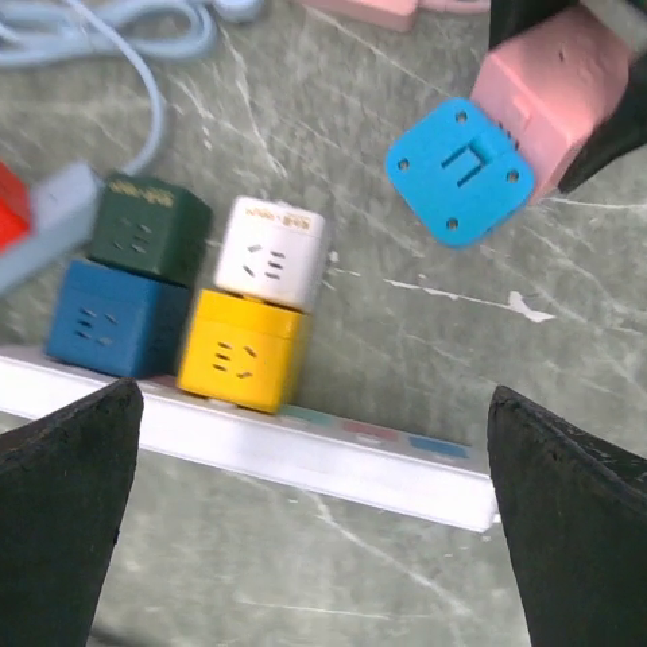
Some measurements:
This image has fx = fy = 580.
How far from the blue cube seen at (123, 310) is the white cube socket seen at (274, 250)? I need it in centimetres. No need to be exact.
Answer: 9
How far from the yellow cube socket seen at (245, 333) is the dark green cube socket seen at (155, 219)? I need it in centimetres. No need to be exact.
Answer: 9
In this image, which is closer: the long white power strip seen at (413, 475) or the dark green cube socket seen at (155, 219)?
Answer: long white power strip
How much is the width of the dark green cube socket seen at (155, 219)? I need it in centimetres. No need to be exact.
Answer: 7
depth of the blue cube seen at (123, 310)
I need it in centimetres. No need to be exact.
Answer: 33
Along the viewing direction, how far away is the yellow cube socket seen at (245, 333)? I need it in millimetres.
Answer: 327
